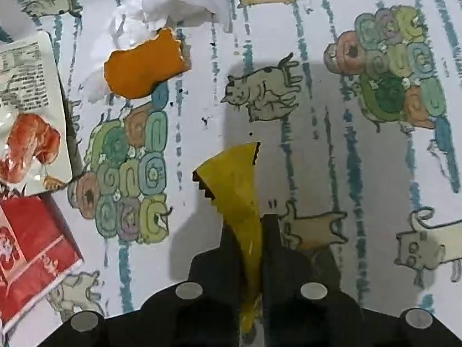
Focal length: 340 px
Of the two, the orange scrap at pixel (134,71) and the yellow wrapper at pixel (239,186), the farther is the orange scrap.
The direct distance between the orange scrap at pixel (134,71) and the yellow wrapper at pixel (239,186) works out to 10.3 cm.
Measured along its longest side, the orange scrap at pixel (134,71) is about 4.3 cm.
